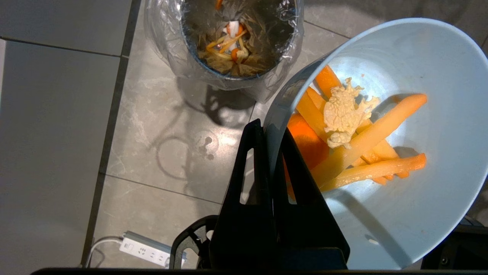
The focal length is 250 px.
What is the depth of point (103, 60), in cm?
49.5
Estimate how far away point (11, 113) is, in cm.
30.8
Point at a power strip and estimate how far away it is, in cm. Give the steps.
Pixel: (138, 245)
Edge pixels: (143, 258), (150, 239)
Size in the image = sqrt((150 - 143)**2 + (258 - 239)**2) = 20 px
Actual size ~ 6.4 cm
Depth = focal length * actual size / size in the image = 250 * 6.4 / 20 = 80.0 cm
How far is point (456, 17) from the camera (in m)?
0.70
